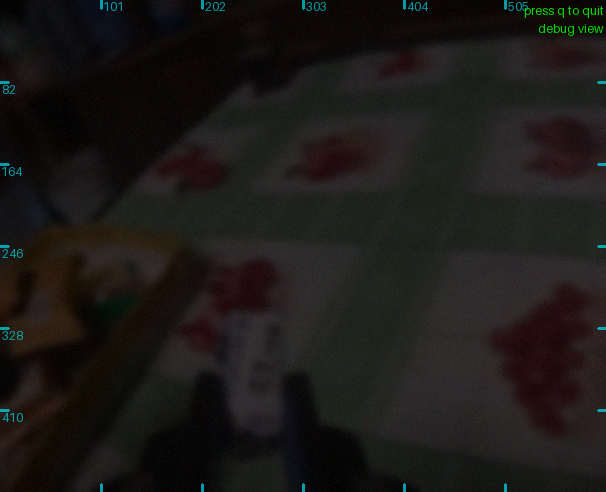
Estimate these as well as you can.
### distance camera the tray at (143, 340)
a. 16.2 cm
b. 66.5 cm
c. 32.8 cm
c. 32.8 cm

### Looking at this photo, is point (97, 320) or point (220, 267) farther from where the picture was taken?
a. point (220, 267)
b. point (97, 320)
a. point (220, 267)

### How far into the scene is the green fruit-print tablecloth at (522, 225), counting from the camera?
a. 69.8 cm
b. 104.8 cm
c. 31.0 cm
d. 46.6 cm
c. 31.0 cm

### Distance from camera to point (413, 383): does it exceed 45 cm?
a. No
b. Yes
a. No

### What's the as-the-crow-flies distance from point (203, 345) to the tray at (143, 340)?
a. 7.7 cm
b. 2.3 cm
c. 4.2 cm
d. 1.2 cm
c. 4.2 cm

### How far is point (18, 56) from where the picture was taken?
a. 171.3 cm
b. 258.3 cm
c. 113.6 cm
a. 171.3 cm

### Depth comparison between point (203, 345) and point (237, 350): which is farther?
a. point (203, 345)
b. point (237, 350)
a. point (203, 345)

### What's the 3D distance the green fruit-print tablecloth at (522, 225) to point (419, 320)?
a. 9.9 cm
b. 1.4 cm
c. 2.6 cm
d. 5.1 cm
a. 9.9 cm

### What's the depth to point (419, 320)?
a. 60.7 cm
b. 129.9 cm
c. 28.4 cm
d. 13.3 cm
c. 28.4 cm

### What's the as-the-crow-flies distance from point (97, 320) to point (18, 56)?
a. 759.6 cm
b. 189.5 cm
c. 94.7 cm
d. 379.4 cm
b. 189.5 cm

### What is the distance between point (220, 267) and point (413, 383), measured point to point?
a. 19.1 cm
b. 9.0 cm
a. 19.1 cm

